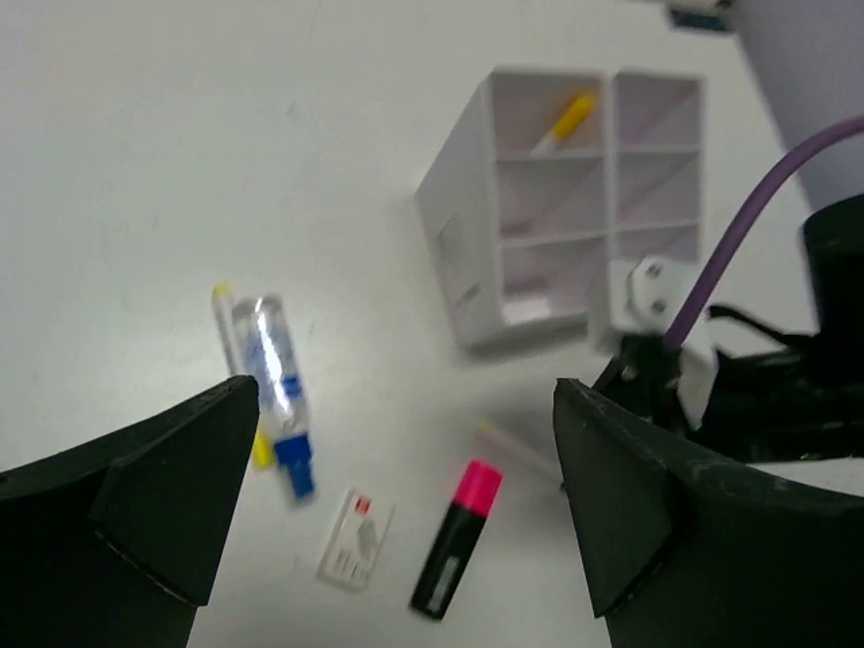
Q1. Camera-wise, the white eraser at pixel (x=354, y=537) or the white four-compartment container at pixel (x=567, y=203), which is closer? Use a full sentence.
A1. From the camera's viewpoint, the closer of the white eraser at pixel (x=354, y=537) and the white four-compartment container at pixel (x=567, y=203) is the white eraser.

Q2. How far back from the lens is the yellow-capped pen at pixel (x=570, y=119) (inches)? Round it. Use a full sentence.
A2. Along the camera's viewing axis, the yellow-capped pen at pixel (x=570, y=119) is 15 in out.

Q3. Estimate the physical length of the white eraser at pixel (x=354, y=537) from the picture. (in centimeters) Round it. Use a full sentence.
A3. The estimate for the length of the white eraser at pixel (x=354, y=537) is 5 cm.

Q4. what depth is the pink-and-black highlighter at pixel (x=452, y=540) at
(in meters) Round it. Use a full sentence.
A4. From the lens, the pink-and-black highlighter at pixel (x=452, y=540) is about 0.35 m away.

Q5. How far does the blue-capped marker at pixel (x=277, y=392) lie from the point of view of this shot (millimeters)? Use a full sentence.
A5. In camera coordinates, the blue-capped marker at pixel (x=277, y=392) has a depth of 328 mm.

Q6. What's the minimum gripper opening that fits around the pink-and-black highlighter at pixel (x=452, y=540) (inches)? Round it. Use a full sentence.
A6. In reality, the pink-and-black highlighter at pixel (x=452, y=540) is 1 in wide.

